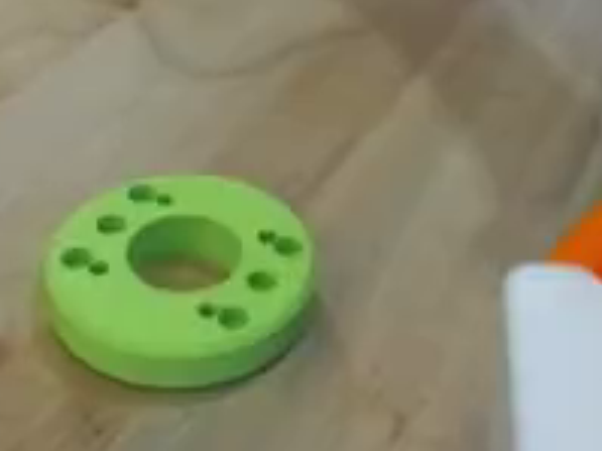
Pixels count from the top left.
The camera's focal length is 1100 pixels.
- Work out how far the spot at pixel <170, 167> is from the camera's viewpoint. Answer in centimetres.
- About 44.8 cm from the camera.
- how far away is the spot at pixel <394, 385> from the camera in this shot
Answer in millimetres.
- Approximately 370 mm.
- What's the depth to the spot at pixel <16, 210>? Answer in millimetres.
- 424 mm or so.
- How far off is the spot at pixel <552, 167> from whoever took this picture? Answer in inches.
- Roughly 18.3 in from the viewpoint.
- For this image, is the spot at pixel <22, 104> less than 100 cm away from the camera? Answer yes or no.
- Yes.
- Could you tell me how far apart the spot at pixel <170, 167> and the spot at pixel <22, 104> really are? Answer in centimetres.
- Close to 7.3 cm.
